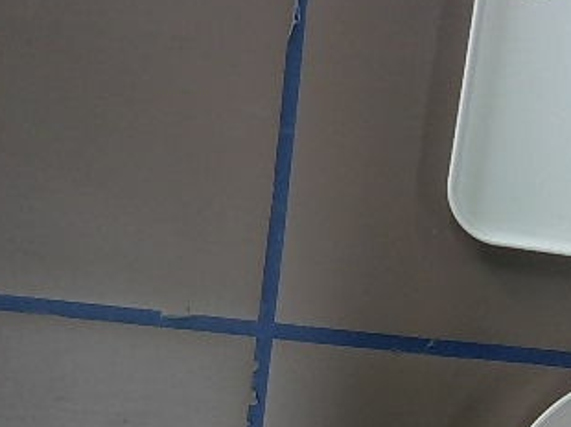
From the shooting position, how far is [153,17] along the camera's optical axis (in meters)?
0.530

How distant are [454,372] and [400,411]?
0.040 metres

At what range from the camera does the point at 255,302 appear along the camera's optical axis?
0.516 m

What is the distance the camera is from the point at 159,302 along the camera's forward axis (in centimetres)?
51.8

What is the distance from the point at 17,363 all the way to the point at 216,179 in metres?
0.165

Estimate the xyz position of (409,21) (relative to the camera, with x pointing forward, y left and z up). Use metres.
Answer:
(0.527, -0.075, 0.115)

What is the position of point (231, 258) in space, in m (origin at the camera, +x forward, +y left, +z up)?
(0.519, 0.033, -0.028)

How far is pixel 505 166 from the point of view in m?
0.516

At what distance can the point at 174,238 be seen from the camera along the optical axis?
0.520 meters

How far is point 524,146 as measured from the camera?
0.517 m

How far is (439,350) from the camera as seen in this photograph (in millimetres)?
511

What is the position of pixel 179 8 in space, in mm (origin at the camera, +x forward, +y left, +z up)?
(530, 63, 122)

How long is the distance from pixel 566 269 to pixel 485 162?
0.081 metres

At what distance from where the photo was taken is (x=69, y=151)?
52.6cm

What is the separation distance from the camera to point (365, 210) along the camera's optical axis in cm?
51.9

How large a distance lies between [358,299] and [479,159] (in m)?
0.111

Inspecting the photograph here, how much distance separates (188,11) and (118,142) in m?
0.089

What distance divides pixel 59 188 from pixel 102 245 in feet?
0.140
